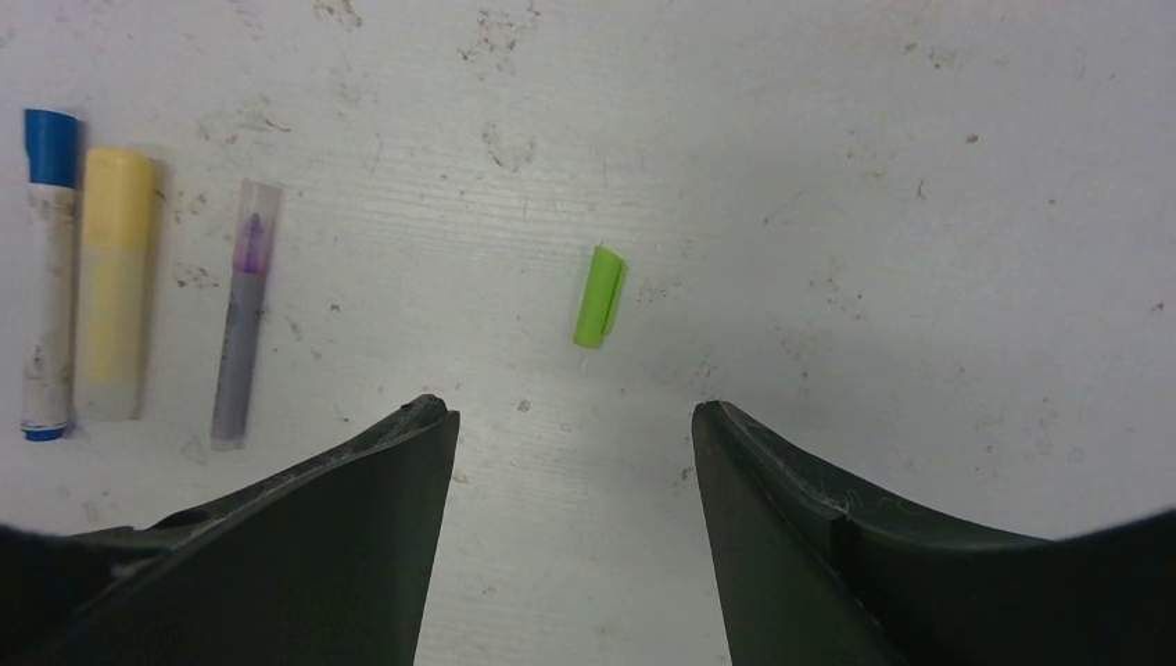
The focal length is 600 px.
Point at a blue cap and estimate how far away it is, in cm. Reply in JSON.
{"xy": [50, 128], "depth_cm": 25.2}
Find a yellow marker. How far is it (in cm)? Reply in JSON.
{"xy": [119, 172], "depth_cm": 24.9}
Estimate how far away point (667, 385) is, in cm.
26.3
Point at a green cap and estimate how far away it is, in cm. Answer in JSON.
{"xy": [606, 274], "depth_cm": 25.2}
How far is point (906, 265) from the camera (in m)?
0.254
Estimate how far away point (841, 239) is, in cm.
25.5
